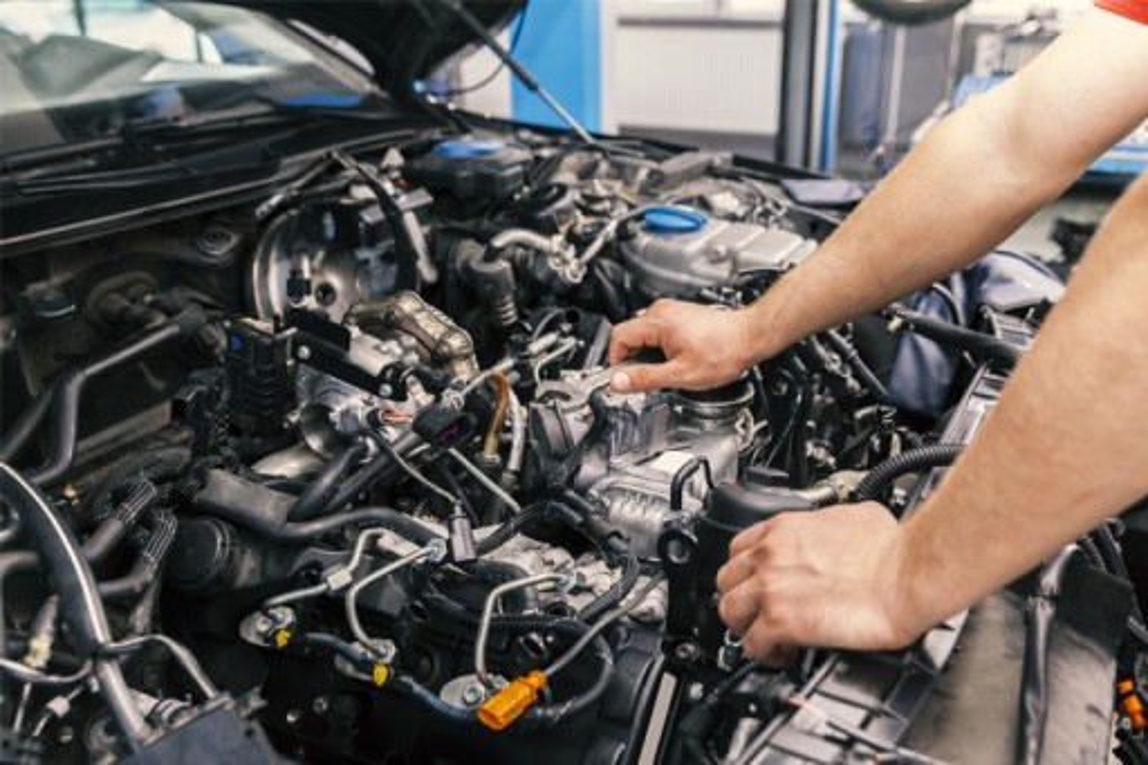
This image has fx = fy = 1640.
What's the depth to the electrical cable located at column 604, row 624? Use a full sentence. Answer: The electrical cable located at column 604, row 624 sits 1.23 m from the camera.
Before I do anything, I need to know how wide the silver metal part located at column 642, row 447 is. Use a full sentence. Answer: The width across the silver metal part located at column 642, row 447 works out to 0.14 m.
What's farther from the viewpoint: the black plastic engine part located at column 711, row 555 or the silver metal part located at column 642, row 447? Use a full sentence. Answer: Given the black plastic engine part located at column 711, row 555 and the silver metal part located at column 642, row 447, the farther one from the lens is the silver metal part.
For this image, determine the depth of the metal pipe located at column 323, row 584. Use a full sentence. Answer: In this image, the depth of the metal pipe located at column 323, row 584 is roughly 1.30 m.
